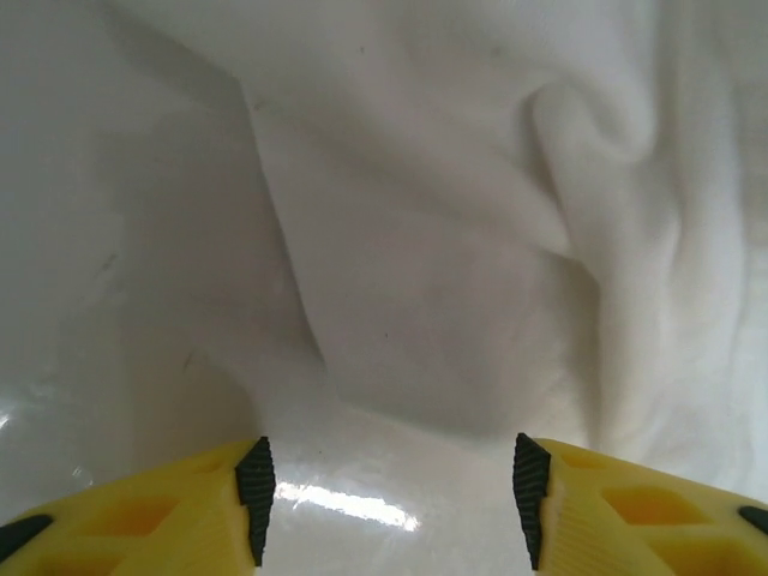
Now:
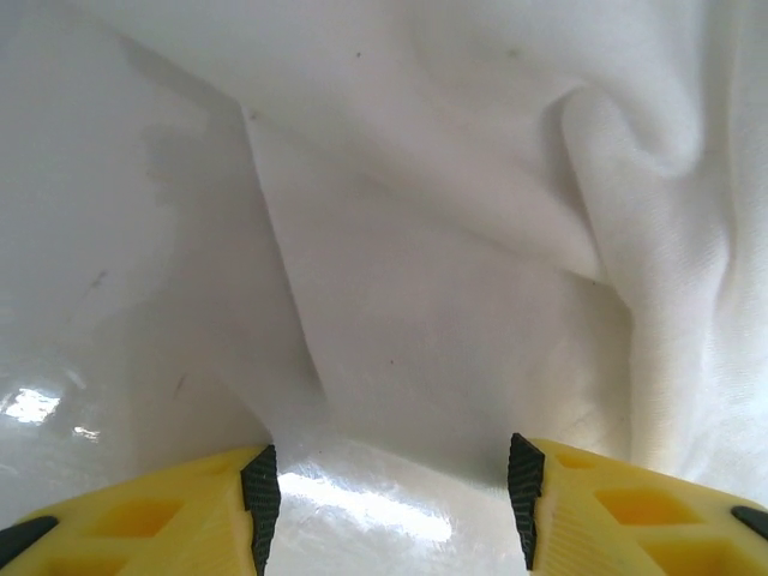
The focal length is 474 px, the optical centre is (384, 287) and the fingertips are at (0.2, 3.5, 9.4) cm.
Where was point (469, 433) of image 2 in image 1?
[459, 399]
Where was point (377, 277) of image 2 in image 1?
[374, 257]
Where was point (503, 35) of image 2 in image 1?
[489, 33]
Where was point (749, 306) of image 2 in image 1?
[698, 275]
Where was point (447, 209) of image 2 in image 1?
[436, 192]
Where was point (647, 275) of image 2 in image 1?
[611, 249]
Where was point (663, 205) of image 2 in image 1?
[623, 187]
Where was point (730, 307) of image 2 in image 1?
[682, 276]
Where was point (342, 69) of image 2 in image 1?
[345, 62]
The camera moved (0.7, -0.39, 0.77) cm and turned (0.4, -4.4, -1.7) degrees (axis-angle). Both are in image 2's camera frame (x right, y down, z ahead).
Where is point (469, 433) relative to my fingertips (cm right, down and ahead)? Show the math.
In image 1: (459, 399)
Lens distortion: small
With the camera's turn undone = (459, 399) rotated by (-0.4, 4.4, 1.7) degrees = (494, 407)
Disparity in y = 407 - 433 = -26 px
Pixels from centre = 407 - 287 = 120 px
Depth = (focal length * move down - pixels from centre * move ahead) / disparity = (474 * (-0.39) - 120 * 0.77) / (-26) = (-184.86 - 92.4) / (-26) = -277.26 / (-26) = 10.7 cm
Right of the camera = (x - centre x) * depth / focal length = (469 - 384) * 10.7 / 474 = 1.9 cm
Down from the camera = (y - centre y) * depth / focal length = (433 - 287) * 10.7 / 474 = 3.3 cm
Offset = (right, down, depth) - fingertips = (1.9, 3.3, 10.7) - (0.2, 3.5, 9.4) = (1.7, -0.2, 1.3) cm
Would the fingertips close on that exact spot? maybe
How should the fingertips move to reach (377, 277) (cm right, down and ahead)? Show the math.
In image 1: (374, 257)
Lens distortion: small
With the camera's turn undone = (374, 257) rotated by (-0.4, 4.4, 1.7) degrees = (411, 261)
Disparity in x = 411 - 377 = 34 px
Pixels from centre = 411 - 384 = 27 px
Depth = (focal length * move right - pixels from centre * move ahead) / disparity = (474 * 0.7 - 27 * 0.77) / 34 = (331.8 - 20.79) / 34 = 311.01 / 34 = 9.1 cm
Right of the camera = (x - centre x) * depth / focal length = (377 - 384) * 9.1 / 474 = -0.1 cm
Down from the camera = (y - centre y) * depth / focal length = (277 - 287) * 9.1 / 474 = -0.2 cm
Offset = (right, down, depth) - fingertips = (-0.1, -0.2, 9.1) - (0.2, 3.5, 9.4) = (-0.3, -3.7, -0.3) cm
Would the fingertips close on that exact spot? no
